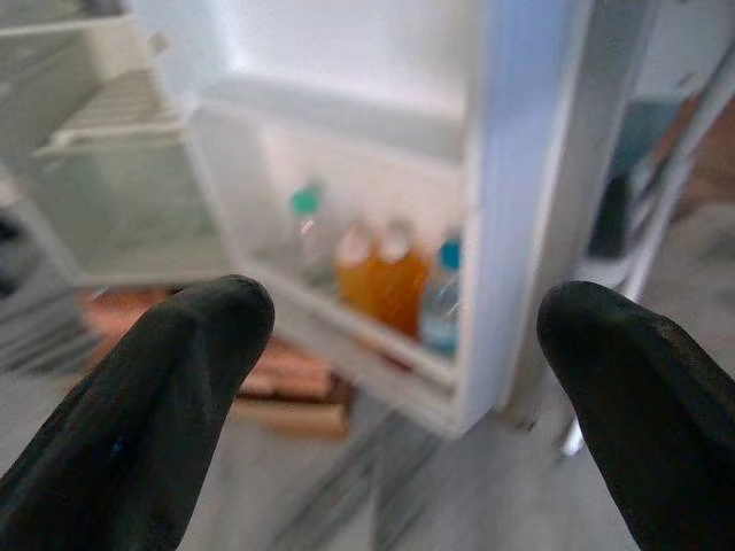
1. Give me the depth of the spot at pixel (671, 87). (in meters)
It's roughly 0.44 m from the lens.
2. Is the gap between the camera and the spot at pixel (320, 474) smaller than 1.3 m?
yes
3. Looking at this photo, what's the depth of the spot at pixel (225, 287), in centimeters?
It's about 9 cm away.
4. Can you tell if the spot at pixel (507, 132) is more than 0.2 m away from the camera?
yes
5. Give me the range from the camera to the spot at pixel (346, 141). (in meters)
I'd say 0.39 m.
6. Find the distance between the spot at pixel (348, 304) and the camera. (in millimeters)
That's 539 mm.
